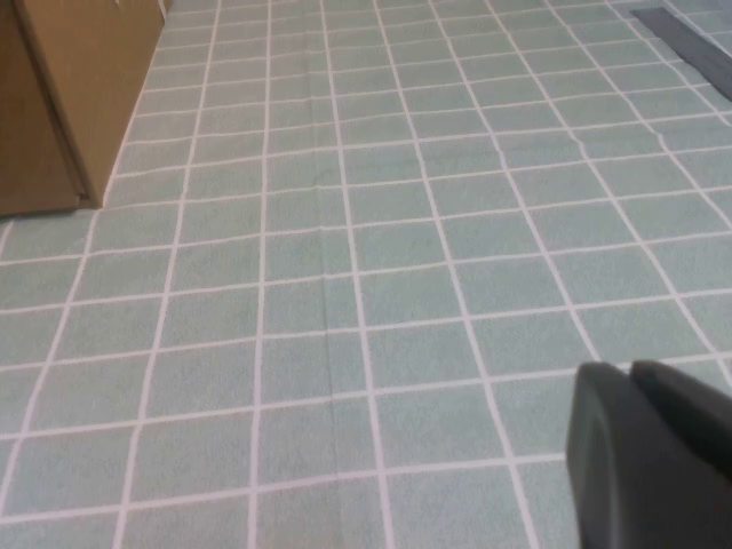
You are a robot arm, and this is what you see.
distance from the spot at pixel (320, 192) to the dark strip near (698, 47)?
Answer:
0.310 m
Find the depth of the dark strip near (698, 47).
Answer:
0.494 m
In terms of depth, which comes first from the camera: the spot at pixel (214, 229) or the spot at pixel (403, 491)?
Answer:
The spot at pixel (403, 491)
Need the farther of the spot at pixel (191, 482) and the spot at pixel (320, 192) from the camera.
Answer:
The spot at pixel (320, 192)
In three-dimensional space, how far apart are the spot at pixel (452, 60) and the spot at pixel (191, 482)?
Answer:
0.369 m
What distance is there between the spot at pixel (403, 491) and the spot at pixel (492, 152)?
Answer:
0.230 m
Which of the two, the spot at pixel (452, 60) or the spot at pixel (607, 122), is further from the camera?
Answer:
The spot at pixel (452, 60)
